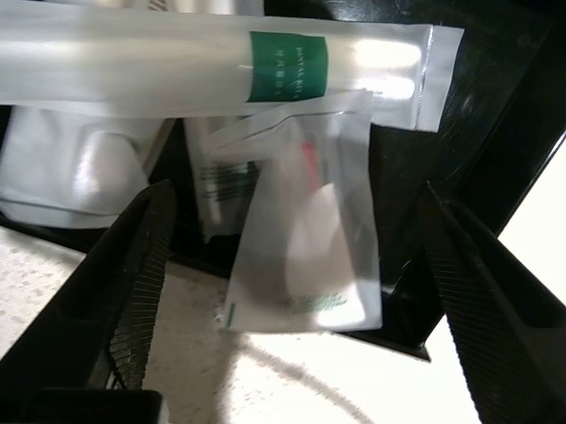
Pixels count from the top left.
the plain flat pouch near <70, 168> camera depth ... 6 inches
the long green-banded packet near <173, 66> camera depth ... 5 inches
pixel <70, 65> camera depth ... 5 inches
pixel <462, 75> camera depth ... 7 inches
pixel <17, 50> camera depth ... 5 inches
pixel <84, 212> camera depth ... 6 inches
